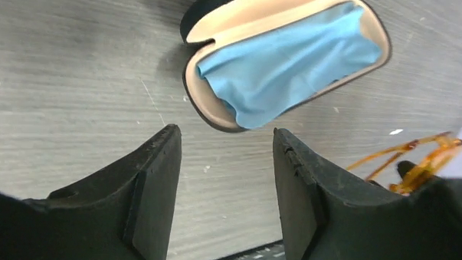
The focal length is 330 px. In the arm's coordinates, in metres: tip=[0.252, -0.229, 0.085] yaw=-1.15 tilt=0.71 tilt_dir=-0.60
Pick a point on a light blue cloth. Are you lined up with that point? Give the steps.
Light blue cloth: at (263, 73)
Going straight down, the gripper lands at: (157, 75)
Error right in the image ≈ 0.057 m
Error up in the image ≈ -0.004 m
Image right, in the arm's axes = (cos(yaw), sin(yaw)) = (cos(-1.15), sin(-1.15)) = (0.408, -0.913)
Image up, in the arm's axes = (-sin(yaw), cos(yaw)) = (0.913, 0.408)
Move = error right × image right + error up × image up = 0.057 × (0.408, -0.913) + (-0.004) × (0.913, 0.408) = (0.020, -0.054) m
Target = tip + move = (0.252, -0.229) + (0.020, -0.054) = (0.272, -0.283) m
Distance to move = √(0.020² + (-0.054)²) = 0.058 m
Lined up (within 0.02 m)? 0.058 ≥ 0.02, so no
